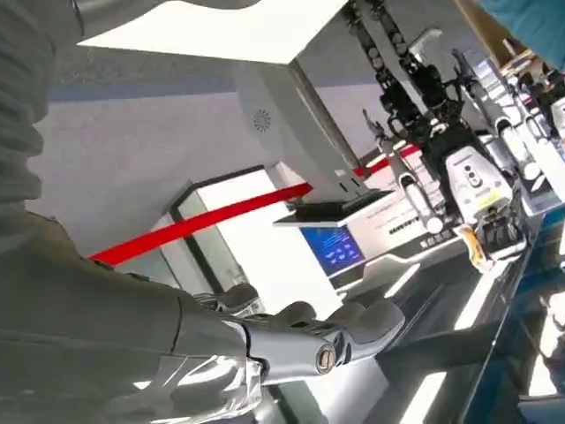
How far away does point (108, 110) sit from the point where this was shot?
The camera is 186.7 cm from point (108, 110).
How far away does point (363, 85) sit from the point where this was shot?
The camera is 351.1 cm from point (363, 85).
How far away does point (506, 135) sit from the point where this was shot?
The camera is 198.9 cm from point (506, 135).
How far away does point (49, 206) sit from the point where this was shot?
The camera is 244.8 cm from point (49, 206).
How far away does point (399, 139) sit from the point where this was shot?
The camera is 219.6 cm from point (399, 139).
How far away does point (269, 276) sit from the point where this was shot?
The camera is 352.6 cm from point (269, 276).
